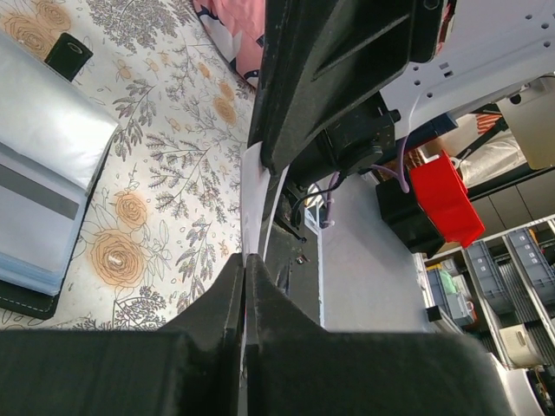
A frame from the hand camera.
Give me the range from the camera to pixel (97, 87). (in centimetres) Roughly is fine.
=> 29 centimetres
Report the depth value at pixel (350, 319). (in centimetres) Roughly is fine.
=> 47 centimetres
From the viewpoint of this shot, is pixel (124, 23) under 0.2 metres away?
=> No
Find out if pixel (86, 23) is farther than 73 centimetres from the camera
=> No
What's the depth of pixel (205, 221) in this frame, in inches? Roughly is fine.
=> 13 inches
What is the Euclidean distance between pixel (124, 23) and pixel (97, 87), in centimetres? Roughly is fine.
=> 11 centimetres
